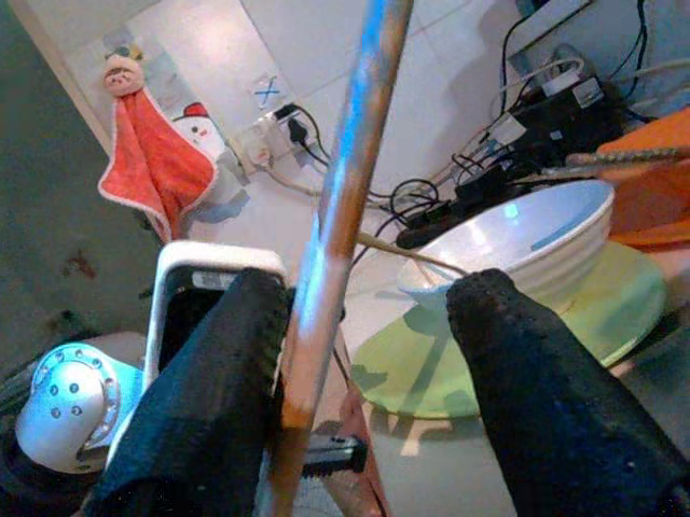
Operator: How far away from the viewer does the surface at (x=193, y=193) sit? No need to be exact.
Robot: 75 centimeters
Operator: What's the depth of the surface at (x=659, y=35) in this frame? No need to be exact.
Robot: 54 centimeters
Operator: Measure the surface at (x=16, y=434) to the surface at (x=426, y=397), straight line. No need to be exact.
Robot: 24 centimeters
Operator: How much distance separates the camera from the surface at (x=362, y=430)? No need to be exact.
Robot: 31 centimeters
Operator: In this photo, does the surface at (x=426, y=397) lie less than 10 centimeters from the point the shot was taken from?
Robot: No
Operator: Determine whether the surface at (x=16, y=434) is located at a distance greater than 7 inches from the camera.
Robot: Yes
